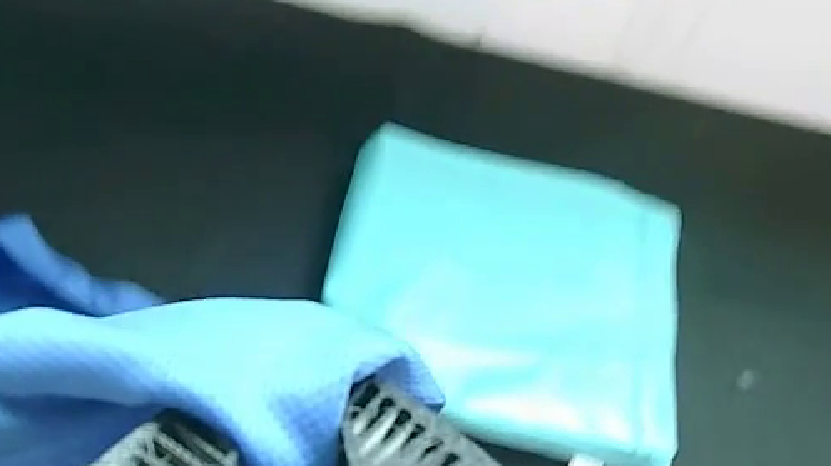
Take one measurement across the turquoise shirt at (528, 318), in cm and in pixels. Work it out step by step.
Actual size ≈ 17.5 cm
Opposite edges: (328, 268), (675, 356)
Apparent size = √((675 - 328)² + (356 - 268)²) = 358 px
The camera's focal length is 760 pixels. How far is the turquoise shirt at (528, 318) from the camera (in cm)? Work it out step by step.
Depth = focal length × actual size / apparent size = 760 × 17.5 / 358 = 37.2 cm
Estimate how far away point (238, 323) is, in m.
0.12
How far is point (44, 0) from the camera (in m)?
0.42
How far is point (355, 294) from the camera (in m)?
0.35
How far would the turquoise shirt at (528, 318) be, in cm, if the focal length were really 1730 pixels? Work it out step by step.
Depth = focal length × actual size / apparent size = 1730 × 17.5 / 358 = 84.6 cm
